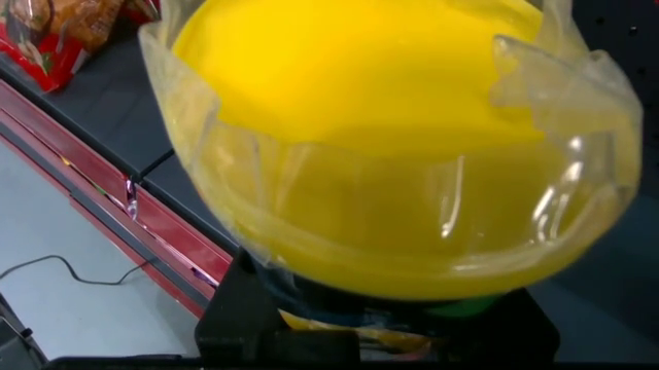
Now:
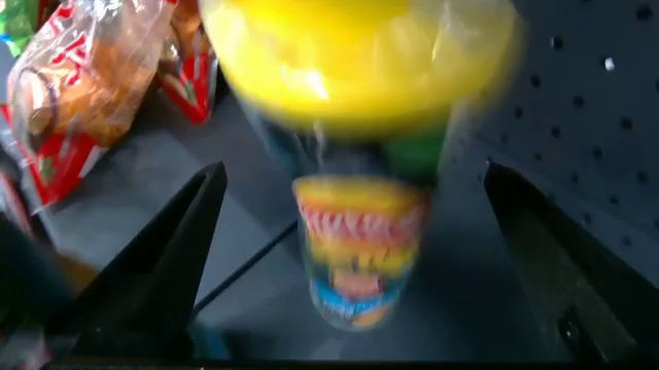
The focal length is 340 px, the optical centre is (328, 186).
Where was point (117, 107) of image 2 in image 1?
[99, 18]
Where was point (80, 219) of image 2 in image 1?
[81, 98]
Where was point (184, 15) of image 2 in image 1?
out of view
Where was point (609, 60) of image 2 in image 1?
out of view
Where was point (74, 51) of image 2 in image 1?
out of view
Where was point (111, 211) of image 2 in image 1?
[106, 92]
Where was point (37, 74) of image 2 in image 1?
out of view
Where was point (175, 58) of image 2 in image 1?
out of view
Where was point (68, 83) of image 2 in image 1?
out of view
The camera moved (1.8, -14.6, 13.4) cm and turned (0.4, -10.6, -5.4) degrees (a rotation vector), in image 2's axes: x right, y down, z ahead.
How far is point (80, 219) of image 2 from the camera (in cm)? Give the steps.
Match in image 1: (81, 98)
Lens distortion: small
With the camera's turn undone = (81, 98) rotated by (-0.4, 10.6, 5.4) degrees = (175, 92)
Shift in y = 92 - 219 = -127 px
Pixels from centre = 92 - 186 = -94 px
Depth = (focal length · move down - pixels from centre · move ahead) / shift = (340 · (-14.6) - (-94) · 13.4) / (-127) = (-4964 - (-1259.6)) / (-127) = -3704.4 / (-127) = 29.2 cm
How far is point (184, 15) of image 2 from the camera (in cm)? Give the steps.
Match in image 1: out of view, so can't triangulate
Depth by eye ≈ 29.4 cm
